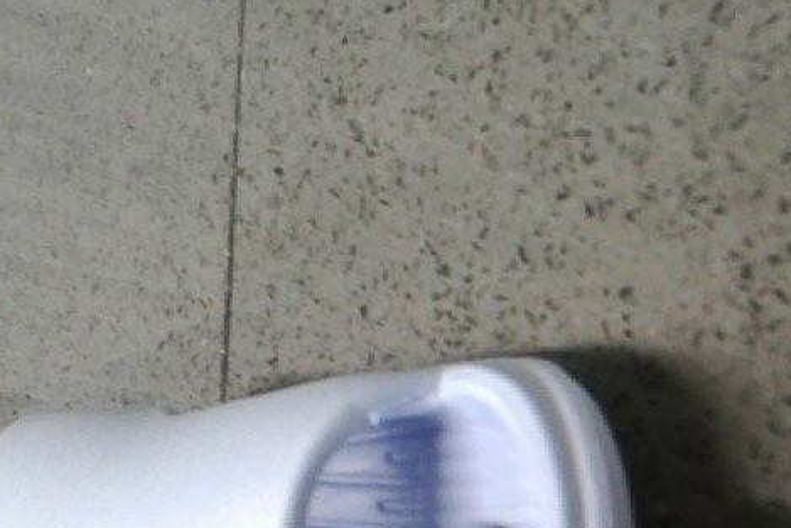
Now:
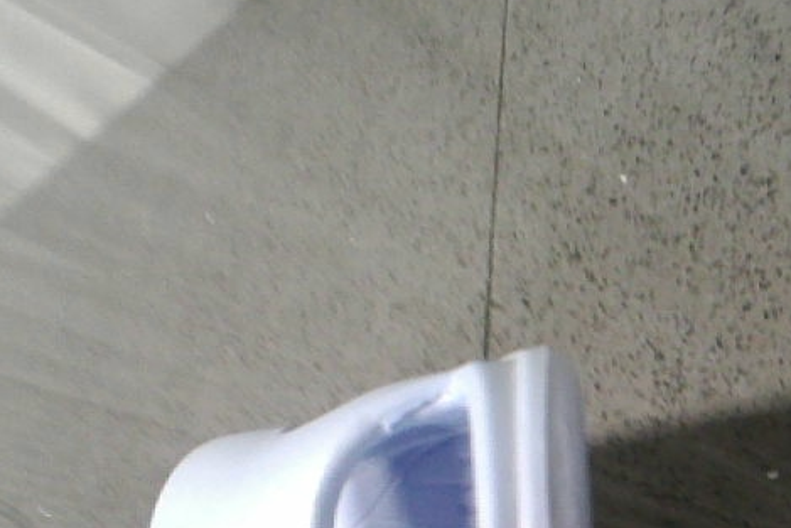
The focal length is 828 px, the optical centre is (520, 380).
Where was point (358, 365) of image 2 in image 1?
[92, 256]
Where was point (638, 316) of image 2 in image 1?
[416, 202]
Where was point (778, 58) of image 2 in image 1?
out of view
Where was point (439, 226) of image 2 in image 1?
[179, 49]
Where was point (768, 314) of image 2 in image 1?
[589, 212]
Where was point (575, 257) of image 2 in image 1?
[340, 101]
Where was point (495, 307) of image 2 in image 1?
[242, 179]
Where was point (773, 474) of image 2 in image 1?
hidden
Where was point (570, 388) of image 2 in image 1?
moved
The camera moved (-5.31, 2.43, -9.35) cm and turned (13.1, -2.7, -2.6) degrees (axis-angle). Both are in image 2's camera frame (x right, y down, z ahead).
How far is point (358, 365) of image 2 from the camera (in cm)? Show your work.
In image 1: (92, 256)
Lens distortion: small
Without the rotation = (92, 256) rotated by (-13.1, 2.7, 2.6) degrees = (146, 429)
Disparity in x = 146 − 358 = -212 px
Pixels from centre = 146 − 520 = -374 px
Depth = (focal length × move right − pixels from centre × move ahead) ÷ disparity = (828 × (-5.31) − (-374) × (-9.35)) ÷ (-212) = (-4396.68 − 3496.9) ÷ (-212) = -7893.58 ÷ (-212) = 37.2 cm
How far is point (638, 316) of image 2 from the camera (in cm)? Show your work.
In image 1: (416, 202)
Lens distortion: small
Without the rotation = (416, 202) rotated by (-13.1, 2.7, 2.6) degrees = (461, 391)
Disparity in x = 461 − 638 = -177 px
Pixels from centre = 461 − 520 = -59 px
Depth = (focal length × move right − pixels from centre × move ahead) ÷ disparity = (828 × (-5.31) − (-59) × (-9.35)) ÷ (-177) = (-4396.68 − 551.65) ÷ (-177) = -4948.33 ÷ (-177) = 28.0 cm
